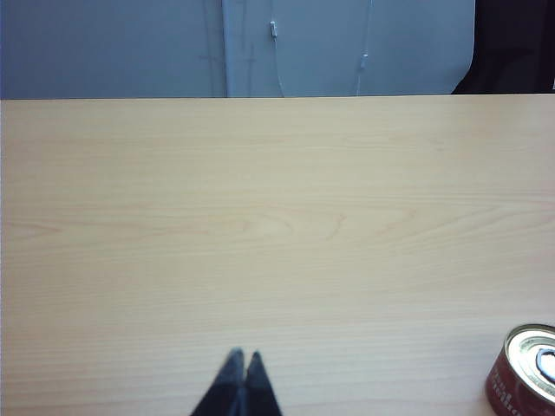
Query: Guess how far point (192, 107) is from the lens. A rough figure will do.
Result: 68cm from the camera.
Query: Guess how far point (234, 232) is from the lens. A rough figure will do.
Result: 38cm from the camera.
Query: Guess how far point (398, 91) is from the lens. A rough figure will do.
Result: 214cm from the camera.
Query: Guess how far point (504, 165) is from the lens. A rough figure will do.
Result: 51cm from the camera.
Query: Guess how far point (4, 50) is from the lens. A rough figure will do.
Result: 191cm from the camera.
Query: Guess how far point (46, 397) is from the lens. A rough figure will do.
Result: 24cm from the camera.
